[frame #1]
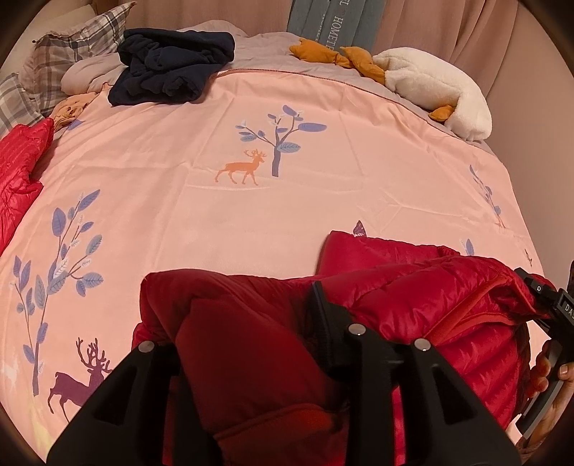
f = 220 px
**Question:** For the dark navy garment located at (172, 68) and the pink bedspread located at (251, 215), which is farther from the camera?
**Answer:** The dark navy garment.

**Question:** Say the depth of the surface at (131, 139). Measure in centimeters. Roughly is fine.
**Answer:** About 29 cm.

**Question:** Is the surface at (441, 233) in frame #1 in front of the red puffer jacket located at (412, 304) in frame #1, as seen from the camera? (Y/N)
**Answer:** N.

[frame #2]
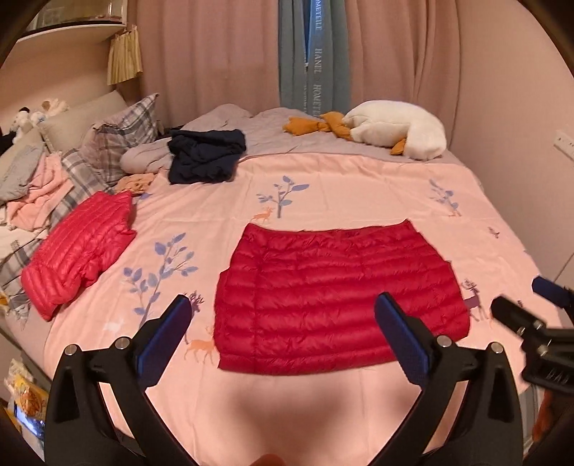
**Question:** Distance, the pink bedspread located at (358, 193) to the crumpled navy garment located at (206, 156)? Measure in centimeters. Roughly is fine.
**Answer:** About 52 cm.

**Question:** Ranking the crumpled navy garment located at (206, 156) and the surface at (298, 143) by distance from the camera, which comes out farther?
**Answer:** The surface at (298, 143).

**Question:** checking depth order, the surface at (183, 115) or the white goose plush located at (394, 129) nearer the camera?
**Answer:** The white goose plush located at (394, 129).

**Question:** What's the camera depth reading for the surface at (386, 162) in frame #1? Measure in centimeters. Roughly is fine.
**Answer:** About 36 cm.

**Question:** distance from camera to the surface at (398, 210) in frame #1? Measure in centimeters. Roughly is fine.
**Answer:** About 29 cm.

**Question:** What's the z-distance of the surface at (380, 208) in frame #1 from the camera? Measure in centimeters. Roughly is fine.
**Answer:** About 29 cm.

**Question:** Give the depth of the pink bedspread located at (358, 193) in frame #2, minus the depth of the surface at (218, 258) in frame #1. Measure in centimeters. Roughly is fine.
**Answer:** 46 cm.

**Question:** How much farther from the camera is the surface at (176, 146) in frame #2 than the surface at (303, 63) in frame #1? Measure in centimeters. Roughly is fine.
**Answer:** 20 cm.

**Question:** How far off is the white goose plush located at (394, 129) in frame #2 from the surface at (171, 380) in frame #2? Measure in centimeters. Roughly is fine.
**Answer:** About 104 cm.

